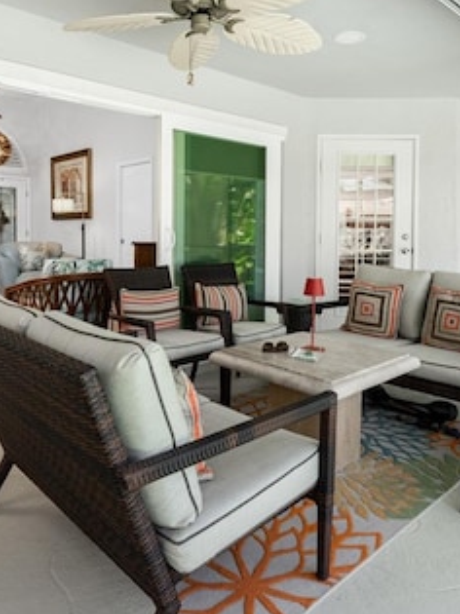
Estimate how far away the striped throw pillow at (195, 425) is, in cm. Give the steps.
Endpoints: (181, 369), (206, 482)
Physical size ≈ 36.8 cm
Apparent size = √((206 − 181)² + (482 − 369)²) = 116 px
Focal length ≈ 500 px
Depth = focal length × physical size / apparent size = 500 × 36.8 / 116 = 158.6 cm
